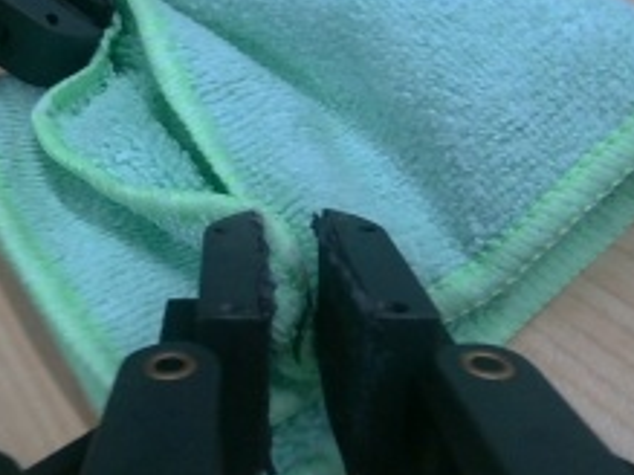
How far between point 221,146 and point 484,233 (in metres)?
0.05

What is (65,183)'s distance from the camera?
0.12m

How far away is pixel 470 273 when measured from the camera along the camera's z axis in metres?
0.10

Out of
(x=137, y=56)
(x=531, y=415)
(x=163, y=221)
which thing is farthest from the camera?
(x=137, y=56)

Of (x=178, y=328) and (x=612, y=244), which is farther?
(x=612, y=244)

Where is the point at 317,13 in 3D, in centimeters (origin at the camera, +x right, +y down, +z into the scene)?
(0.0, -4.2, 11.8)

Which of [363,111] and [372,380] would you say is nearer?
[372,380]

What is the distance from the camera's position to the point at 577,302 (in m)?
0.12

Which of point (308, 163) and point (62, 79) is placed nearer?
point (308, 163)

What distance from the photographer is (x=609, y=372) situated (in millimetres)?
118

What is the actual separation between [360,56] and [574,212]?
4.4 cm

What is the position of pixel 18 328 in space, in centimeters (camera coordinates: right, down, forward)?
(-6.1, 1.9, 12.1)

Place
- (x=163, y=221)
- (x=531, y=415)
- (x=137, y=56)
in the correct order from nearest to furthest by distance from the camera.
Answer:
1. (x=531, y=415)
2. (x=163, y=221)
3. (x=137, y=56)

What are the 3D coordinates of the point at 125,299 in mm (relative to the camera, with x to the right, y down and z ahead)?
(-34, 11, 109)

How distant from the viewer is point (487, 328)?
0.340 feet

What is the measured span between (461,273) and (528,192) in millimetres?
16

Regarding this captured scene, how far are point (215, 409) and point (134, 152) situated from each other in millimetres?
74

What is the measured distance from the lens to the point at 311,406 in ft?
0.32

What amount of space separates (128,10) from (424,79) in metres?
0.07

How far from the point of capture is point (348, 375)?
0.08m

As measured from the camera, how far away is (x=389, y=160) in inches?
4.25

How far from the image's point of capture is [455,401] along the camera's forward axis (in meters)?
0.07

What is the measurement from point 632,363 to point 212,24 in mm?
104
